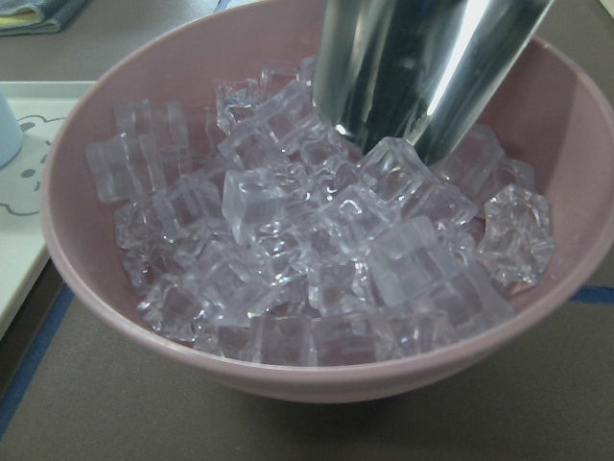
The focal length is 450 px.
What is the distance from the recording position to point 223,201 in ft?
0.633

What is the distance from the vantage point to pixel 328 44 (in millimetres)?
191

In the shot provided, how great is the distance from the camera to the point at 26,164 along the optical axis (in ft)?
1.018

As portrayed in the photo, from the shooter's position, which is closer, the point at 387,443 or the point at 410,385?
the point at 410,385

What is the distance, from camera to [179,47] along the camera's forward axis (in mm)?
222

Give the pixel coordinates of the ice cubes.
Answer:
(316,240)

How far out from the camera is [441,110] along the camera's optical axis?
0.603ft

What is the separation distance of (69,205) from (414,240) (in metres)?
0.125

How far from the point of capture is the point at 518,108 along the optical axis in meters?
0.196

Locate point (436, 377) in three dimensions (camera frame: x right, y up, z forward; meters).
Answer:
(0.037, -0.041, 0.126)

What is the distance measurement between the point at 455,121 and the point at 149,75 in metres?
0.143

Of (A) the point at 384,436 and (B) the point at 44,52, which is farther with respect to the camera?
(B) the point at 44,52

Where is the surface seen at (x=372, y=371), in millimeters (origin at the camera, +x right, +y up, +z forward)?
(15, -32, 104)

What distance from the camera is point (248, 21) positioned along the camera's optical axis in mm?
232

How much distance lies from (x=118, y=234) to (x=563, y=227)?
0.554 feet

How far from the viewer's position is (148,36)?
416 millimetres

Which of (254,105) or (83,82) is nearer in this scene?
(254,105)

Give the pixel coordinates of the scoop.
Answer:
[422, 68]

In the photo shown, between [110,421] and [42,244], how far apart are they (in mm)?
109
